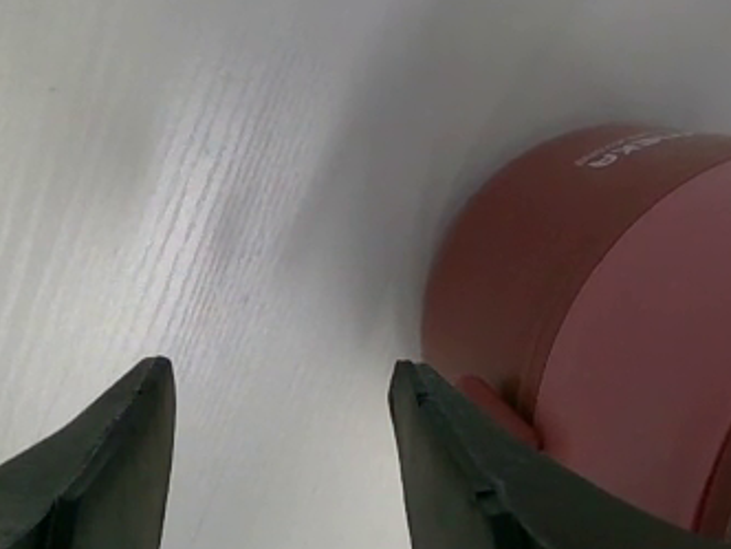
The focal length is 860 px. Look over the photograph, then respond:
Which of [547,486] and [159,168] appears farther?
[159,168]

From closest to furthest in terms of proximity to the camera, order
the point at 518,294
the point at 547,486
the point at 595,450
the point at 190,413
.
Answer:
the point at 547,486
the point at 595,450
the point at 518,294
the point at 190,413

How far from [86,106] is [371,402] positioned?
149 millimetres

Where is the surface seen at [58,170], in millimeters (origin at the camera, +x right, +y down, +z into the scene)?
(-98, -33, 267)

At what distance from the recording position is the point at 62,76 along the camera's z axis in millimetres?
260

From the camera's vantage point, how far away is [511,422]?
0.741ft

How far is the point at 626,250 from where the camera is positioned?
0.217 metres

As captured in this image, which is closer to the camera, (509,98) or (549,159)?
(549,159)

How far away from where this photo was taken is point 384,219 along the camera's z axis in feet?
1.013

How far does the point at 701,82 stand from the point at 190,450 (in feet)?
0.781

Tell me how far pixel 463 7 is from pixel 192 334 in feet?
0.480

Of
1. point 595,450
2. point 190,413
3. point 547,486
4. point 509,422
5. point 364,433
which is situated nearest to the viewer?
point 547,486

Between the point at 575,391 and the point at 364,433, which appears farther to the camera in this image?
the point at 364,433

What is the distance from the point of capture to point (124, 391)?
126mm

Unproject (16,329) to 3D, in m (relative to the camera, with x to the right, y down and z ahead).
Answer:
(-0.116, 0.018, 0.276)

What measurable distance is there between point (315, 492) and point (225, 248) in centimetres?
10.4

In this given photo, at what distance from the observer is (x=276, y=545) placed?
1.081ft

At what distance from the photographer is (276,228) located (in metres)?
0.296

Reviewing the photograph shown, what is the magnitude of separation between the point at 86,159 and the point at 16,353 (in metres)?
0.069

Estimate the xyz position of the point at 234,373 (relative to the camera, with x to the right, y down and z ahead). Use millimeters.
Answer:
(-47, 35, 306)

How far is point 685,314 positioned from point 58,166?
0.619ft

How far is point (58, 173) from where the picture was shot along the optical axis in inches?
10.53

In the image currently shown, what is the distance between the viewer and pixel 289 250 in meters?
0.300
